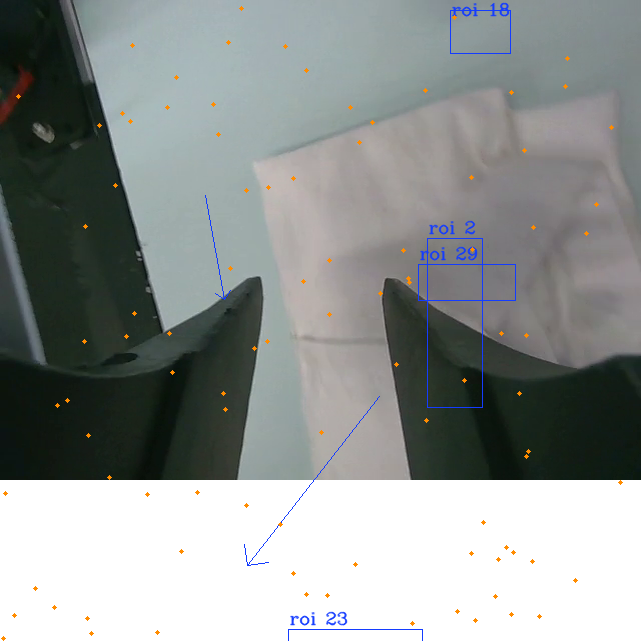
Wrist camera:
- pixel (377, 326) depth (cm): 26.5
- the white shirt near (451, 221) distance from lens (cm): 25.1
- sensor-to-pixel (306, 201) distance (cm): 27.4
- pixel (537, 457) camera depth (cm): 4.5
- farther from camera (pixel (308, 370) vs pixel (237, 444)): pixel (308, 370)
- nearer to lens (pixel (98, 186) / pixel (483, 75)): pixel (483, 75)
